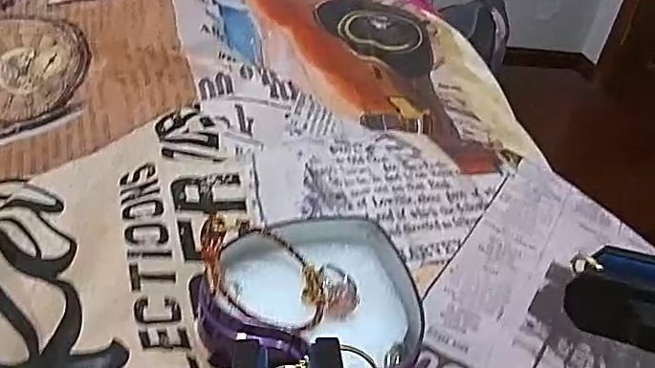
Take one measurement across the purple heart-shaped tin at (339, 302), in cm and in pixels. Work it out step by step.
Physical size ≈ 10.0 cm
Endpoints: (204, 270), (423, 322)
Size in the image = sqrt((423 - 204)^2 + (322 - 270)^2) = 225 px
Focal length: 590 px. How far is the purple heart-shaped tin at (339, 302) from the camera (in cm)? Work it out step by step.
Distance = focal length * physical size / size in the image = 590 * 10.0 / 225 = 26.2 cm
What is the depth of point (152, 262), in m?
0.285
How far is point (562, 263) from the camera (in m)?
0.337
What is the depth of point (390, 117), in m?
0.625
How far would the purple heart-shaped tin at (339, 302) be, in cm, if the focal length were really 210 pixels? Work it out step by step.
Distance = focal length * physical size / size in the image = 210 * 10.0 / 225 = 9.3 cm
